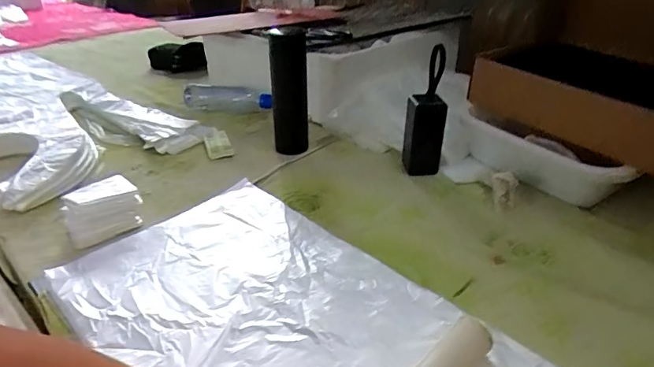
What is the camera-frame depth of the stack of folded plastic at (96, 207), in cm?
63.4
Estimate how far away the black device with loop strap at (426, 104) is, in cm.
72.0
